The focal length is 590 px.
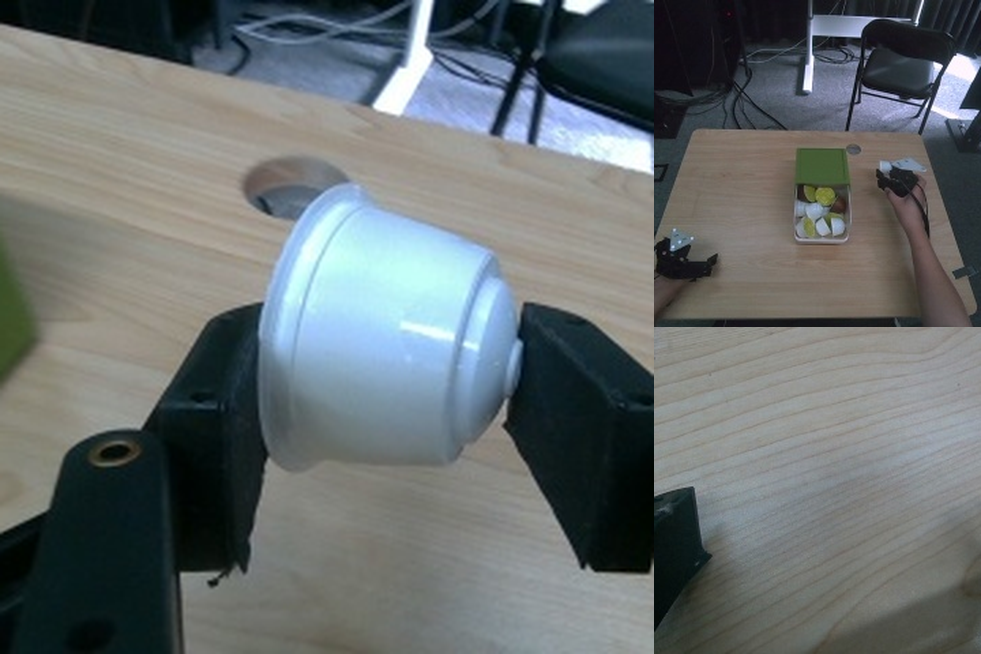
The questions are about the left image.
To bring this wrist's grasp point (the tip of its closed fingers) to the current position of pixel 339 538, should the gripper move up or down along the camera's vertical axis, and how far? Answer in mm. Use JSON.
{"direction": "down", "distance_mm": 51}

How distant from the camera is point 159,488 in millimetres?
61

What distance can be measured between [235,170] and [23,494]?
16.8 cm

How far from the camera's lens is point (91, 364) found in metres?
0.195

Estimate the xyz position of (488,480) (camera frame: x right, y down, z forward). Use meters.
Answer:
(0.049, 0.046, 0.177)

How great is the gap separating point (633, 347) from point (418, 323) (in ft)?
0.556

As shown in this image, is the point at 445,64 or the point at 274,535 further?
the point at 445,64

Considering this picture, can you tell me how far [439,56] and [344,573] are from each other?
1.912 metres

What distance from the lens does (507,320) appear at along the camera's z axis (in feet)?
0.295

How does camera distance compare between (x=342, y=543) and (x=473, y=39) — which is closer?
(x=342, y=543)

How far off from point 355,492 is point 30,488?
9.1 cm

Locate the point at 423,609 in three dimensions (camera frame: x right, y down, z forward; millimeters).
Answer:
(25, 72, 151)

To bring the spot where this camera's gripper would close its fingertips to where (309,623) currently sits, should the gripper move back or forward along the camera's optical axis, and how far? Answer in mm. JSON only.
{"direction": "forward", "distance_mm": 35}

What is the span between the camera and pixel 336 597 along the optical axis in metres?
0.151

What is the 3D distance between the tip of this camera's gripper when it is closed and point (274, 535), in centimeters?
7.4

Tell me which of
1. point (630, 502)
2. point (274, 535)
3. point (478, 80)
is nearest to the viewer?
point (630, 502)

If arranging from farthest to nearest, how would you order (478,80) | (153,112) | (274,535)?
(478,80) > (153,112) > (274,535)

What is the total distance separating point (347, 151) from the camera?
293 millimetres

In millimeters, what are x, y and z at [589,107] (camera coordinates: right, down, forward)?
(370, -309, 824)

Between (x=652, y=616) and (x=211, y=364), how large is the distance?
0.475 ft

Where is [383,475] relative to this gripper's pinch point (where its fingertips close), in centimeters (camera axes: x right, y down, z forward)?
(0.6, 3.8, 6.4)

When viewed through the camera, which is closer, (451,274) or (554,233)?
(451,274)

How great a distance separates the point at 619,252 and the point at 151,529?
252 millimetres

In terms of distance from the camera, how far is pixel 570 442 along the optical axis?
78 mm

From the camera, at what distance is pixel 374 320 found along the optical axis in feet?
0.271

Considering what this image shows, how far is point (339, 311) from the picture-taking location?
8.3 cm

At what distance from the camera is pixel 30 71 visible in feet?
1.060
